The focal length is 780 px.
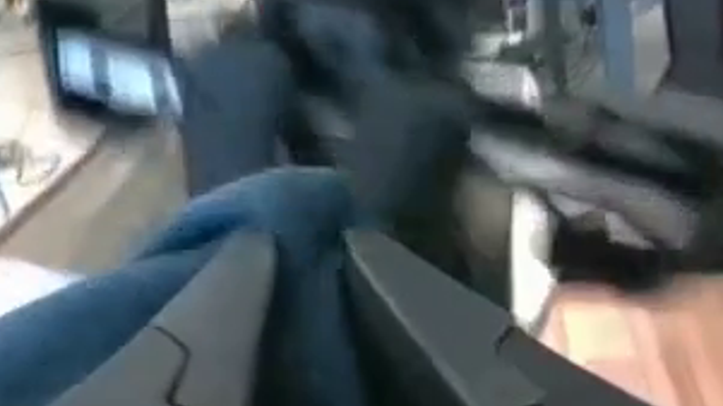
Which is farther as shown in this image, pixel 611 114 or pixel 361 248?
pixel 611 114

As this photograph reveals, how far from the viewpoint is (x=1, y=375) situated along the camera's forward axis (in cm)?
9.3

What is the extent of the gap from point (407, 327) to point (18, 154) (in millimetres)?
3564

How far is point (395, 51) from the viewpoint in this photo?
0.20m

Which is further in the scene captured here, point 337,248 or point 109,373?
point 337,248

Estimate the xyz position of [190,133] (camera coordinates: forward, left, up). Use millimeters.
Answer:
(181, 41, 17)

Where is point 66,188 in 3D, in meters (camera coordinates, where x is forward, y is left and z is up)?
(0.463, 0.183, 0.008)

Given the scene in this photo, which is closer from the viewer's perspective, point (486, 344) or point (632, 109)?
point (486, 344)

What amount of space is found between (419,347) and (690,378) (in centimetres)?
55.0

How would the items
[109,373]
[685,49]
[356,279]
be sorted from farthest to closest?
1. [685,49]
2. [356,279]
3. [109,373]

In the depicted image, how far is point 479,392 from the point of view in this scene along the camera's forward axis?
6.7 cm

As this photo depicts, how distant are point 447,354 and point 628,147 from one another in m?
0.14

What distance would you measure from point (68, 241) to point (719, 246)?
498mm

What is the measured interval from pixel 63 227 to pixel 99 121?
0.836 ft

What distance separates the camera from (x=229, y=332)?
0.07 m

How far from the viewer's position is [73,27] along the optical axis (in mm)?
213

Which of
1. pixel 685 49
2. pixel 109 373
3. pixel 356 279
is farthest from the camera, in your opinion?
pixel 685 49

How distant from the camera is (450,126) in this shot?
0.603ft

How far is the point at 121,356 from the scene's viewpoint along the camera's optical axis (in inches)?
2.63

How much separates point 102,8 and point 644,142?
146 mm

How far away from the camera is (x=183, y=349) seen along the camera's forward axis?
6.9cm

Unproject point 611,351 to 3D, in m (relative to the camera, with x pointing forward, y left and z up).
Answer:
(0.604, -0.176, -0.105)

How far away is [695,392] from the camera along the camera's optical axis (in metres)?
0.56
